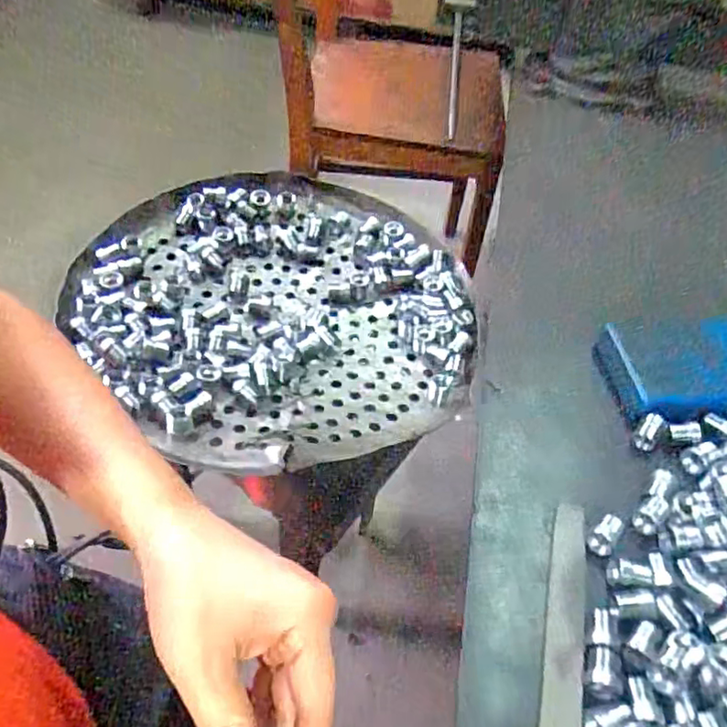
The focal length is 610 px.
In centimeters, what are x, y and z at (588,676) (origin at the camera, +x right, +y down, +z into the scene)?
(13.2, 18.3, 35.6)

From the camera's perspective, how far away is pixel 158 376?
1.677 feet

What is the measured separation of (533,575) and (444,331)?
0.257 m

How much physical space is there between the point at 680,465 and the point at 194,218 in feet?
1.711

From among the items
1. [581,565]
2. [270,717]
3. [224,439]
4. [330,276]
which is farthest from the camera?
[330,276]

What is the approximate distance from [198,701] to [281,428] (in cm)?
28.9

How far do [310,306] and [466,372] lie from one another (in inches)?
6.99

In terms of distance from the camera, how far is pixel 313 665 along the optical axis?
0.241 meters

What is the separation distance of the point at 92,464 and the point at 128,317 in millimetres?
286

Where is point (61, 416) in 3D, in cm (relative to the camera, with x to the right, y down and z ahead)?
(-15.3, 2.7, 30.8)

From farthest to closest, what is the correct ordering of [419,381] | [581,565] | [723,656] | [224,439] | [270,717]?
1. [419,381]
2. [224,439]
3. [581,565]
4. [723,656]
5. [270,717]

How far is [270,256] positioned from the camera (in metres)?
0.662

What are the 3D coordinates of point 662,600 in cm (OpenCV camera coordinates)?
(18.8, 14.9, 38.3)

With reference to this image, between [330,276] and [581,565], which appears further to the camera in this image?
[330,276]

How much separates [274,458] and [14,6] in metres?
0.358

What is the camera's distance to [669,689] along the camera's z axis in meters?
0.344

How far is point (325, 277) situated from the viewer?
2.144ft

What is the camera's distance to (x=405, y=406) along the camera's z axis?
1.803 ft

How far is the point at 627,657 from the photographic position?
363mm

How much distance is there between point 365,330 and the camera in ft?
2.027

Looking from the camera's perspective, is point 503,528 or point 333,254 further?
point 333,254

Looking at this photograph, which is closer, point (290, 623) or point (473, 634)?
point (290, 623)

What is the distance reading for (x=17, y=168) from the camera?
1.812ft
